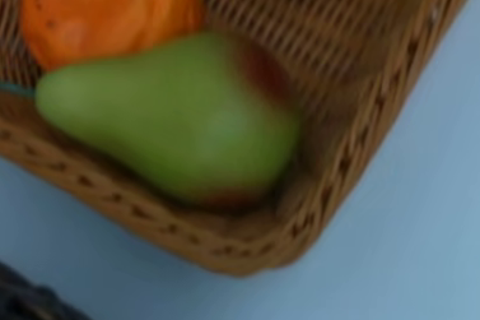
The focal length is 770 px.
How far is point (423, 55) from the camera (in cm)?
31.0
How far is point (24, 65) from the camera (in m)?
0.363
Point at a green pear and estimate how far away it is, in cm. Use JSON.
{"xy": [197, 112], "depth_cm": 29.1}
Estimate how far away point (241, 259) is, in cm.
28.6
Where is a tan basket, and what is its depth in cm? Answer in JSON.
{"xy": [354, 40], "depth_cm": 35.9}
